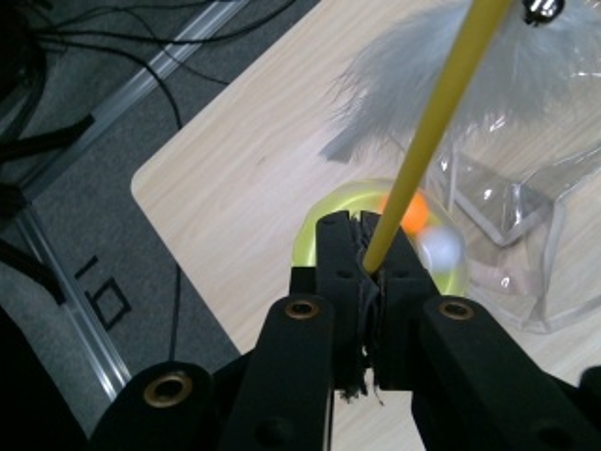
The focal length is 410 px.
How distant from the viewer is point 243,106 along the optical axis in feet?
1.60

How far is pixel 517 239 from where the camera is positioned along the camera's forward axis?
0.39 meters

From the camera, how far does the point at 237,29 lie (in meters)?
1.21

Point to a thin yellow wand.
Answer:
(432, 126)

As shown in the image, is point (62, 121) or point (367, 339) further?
point (62, 121)

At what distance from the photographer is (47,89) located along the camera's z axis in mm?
1381

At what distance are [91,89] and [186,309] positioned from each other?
30.56 inches

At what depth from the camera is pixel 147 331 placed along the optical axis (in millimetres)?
1195

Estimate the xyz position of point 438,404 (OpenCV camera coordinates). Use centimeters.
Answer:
(2.3, 3.0, 6.7)

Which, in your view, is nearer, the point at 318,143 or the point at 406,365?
the point at 406,365

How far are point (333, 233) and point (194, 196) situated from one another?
398 mm

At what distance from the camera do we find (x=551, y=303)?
1.245 ft

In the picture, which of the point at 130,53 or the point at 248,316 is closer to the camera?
the point at 248,316

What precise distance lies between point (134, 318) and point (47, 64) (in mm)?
900

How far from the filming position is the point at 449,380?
61mm

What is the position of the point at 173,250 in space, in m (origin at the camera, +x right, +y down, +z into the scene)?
(-0.150, 0.030, 0.494)

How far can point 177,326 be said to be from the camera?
117.0 centimetres

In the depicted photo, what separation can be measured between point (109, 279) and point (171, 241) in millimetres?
868
